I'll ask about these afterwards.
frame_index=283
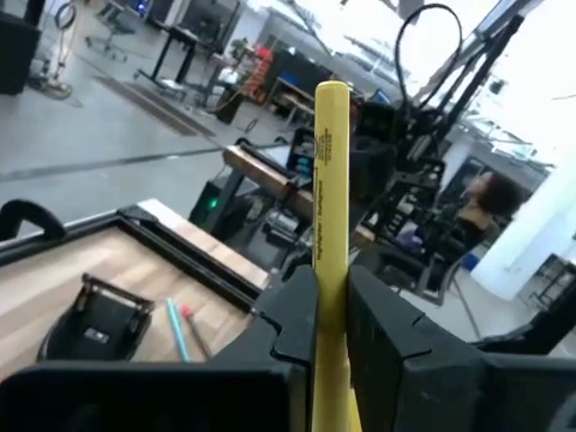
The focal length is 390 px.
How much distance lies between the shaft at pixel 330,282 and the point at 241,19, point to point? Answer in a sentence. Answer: From the shaft at pixel 330,282 to the point at 241,19 it is 5.75 m.
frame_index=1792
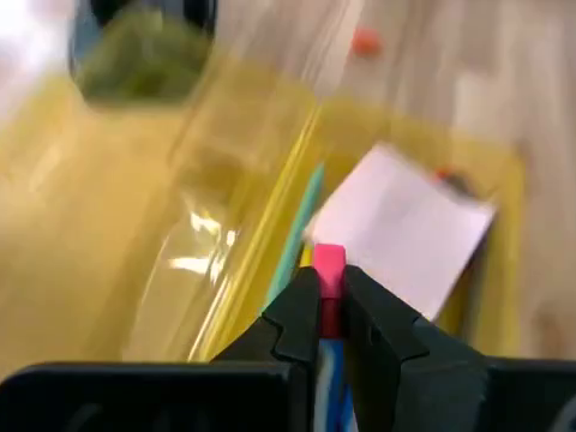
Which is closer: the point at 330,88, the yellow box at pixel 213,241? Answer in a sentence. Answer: Between the point at 330,88 and the yellow box at pixel 213,241, the one closer to the camera is the yellow box at pixel 213,241.
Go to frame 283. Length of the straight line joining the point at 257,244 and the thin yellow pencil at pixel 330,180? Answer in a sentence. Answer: The direct distance between the point at 257,244 and the thin yellow pencil at pixel 330,180 works out to 2.64 m.
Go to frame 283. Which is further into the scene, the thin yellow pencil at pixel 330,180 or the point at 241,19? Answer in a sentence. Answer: Of the thin yellow pencil at pixel 330,180 and the point at 241,19, the more remote from the camera is the point at 241,19.
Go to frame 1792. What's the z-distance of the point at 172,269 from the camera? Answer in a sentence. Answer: The camera depth at the point at 172,269 is 0.22 m.
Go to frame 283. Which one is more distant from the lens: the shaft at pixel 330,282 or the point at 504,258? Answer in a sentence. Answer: Given the shaft at pixel 330,282 and the point at 504,258, the farther one from the lens is the point at 504,258.
